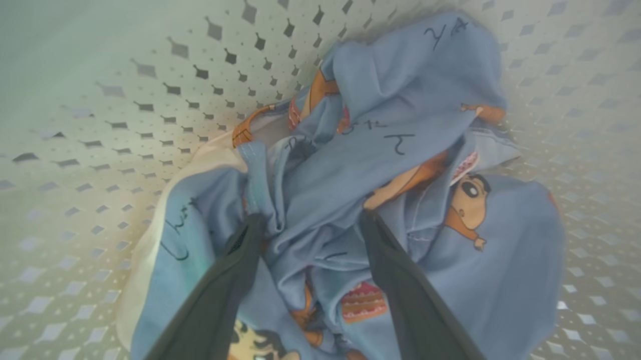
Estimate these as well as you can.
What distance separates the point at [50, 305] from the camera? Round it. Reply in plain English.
Looking through the camera, the point at [50, 305] is about 0.09 m away.
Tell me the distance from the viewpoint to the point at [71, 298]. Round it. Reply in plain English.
From where the picture was taken, the point at [71, 298] is about 0.10 m away.
